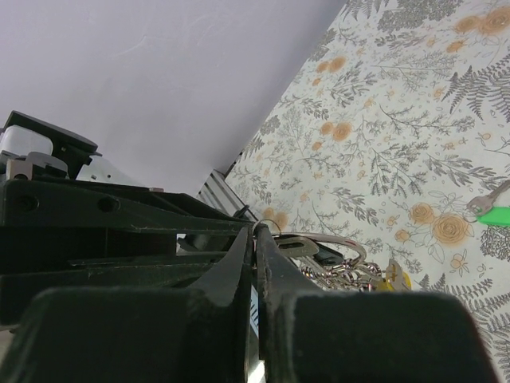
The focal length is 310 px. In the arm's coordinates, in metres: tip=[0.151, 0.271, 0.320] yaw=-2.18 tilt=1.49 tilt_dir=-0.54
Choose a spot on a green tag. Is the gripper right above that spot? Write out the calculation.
Green tag: pixel (498, 213)
Going straight down, the gripper lands at: (464, 326)
Error right in the picture ≈ 0.072 m
Error up in the picture ≈ 0.108 m
Picture right, in the arm's axes = (cos(yaw), sin(yaw)) = (cos(-2.18), sin(-2.18)) = (-0.572, -0.820)
Picture up, in the arm's axes = (-sin(yaw), cos(yaw)) = (0.820, -0.572)
Move = error right * picture right + error up * picture up = 0.072 * (-0.572, -0.820) + 0.108 * (0.820, -0.572) = (0.047, -0.121) m
Goal = tip + move = (0.151, 0.271) + (0.047, -0.121) = (0.198, 0.150) m
Length of the move = sqrt(0.047^2 + (-0.121)^2) = 0.130 m
Lined up (within 0.02 m)? 0.130 >= 0.02, so no
